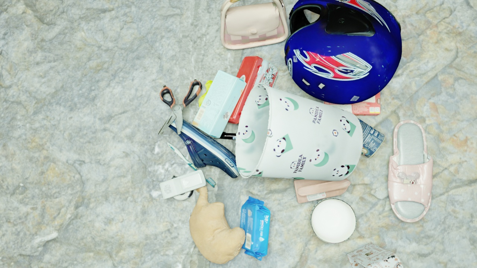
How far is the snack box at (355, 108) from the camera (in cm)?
96.2
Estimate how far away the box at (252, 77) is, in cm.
97.8
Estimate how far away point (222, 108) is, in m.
0.91
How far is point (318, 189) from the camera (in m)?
0.89
